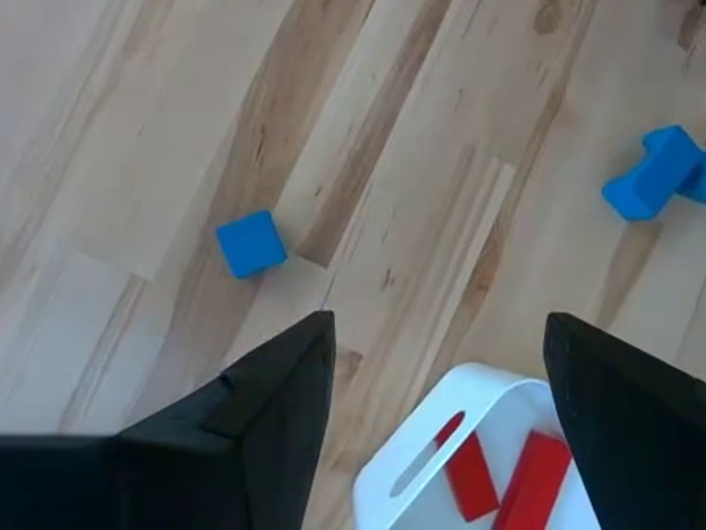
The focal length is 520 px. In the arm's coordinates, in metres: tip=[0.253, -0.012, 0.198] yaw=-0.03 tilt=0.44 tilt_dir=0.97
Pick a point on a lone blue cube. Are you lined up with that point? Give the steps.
Lone blue cube: pixel (251, 243)
Spot straight below the gripper: (332, 287)
Gap right in the picture ~ -0.048 m
Gap up in the picture ~ 0.027 m
Picture right, in the arm's axes = (cos(yaw), sin(yaw)) = (cos(-0.03), sin(-0.03)) = (1.000, -0.030)
Picture up, in the arm's axes = (-sin(yaw), cos(yaw)) = (0.030, 1.000)
Move = gap right * picture right + gap up * picture up = -0.048 * (1.000, -0.030) + 0.027 * (0.030, 1.000) = (-0.047, 0.028) m
Goal = tip + move = (0.253, -0.012) + (-0.047, 0.028) = (0.206, 0.016) m
Length of the move = sqrt((-0.047)**2 + 0.028**2) = 0.055 m
Lined up (within 0.02 m)? 0.055 >= 0.02, so no
